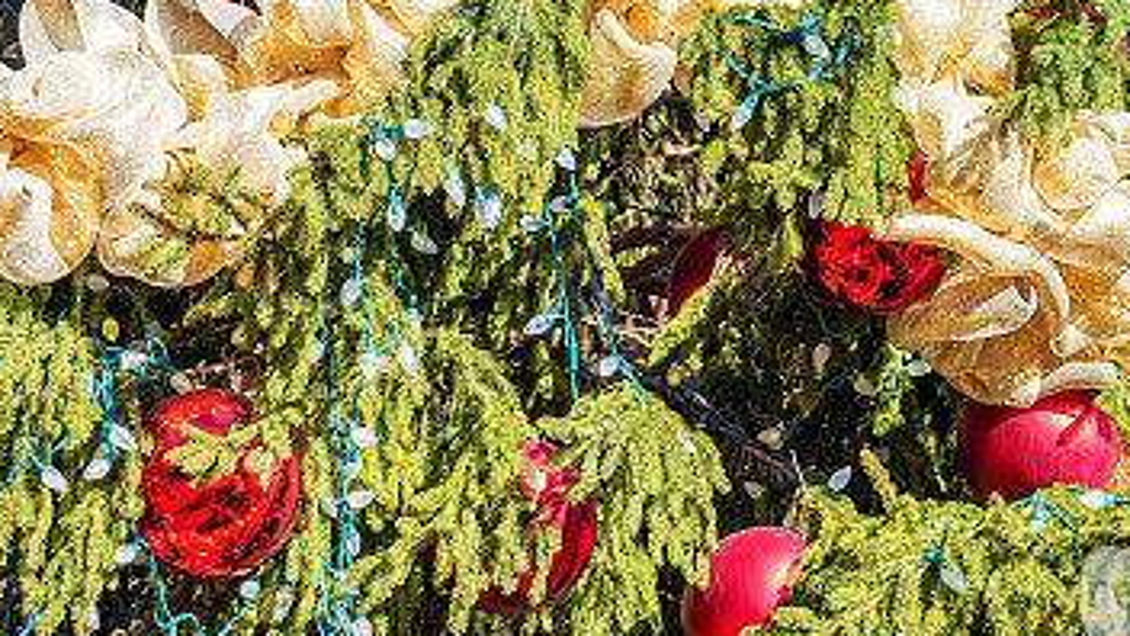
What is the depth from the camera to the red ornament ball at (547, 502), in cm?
216.8
